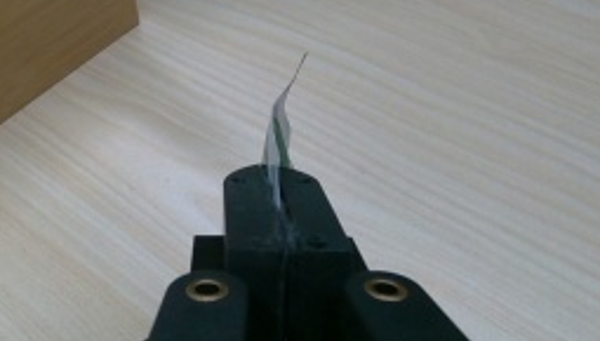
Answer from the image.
<question>From where the camera is, is point (x=565, y=121) the more distant one compared to point (x=542, y=264)?</question>
<answer>Yes</answer>
<question>Need the farther of point (x=212, y=97) and point (x=191, y=309) from the camera.</question>
<answer>point (x=212, y=97)</answer>
<question>If I drew a straight line from point (x=431, y=64) to point (x=542, y=264), how long would it be? (in centimetres) Just the number.</question>
<answer>12.1</answer>
<question>Report the depth value at point (x=431, y=64). (in centimetres) Just the number.</question>
<answer>29.1</answer>
<question>What's the camera's distance to point (x=596, y=252)? (in centimetres) Just the number.</question>
<answer>22.8</answer>
<question>How far is point (x=78, y=104) from me, looking through this camera? (in centimetres) Just the number.</question>
<answer>24.8</answer>
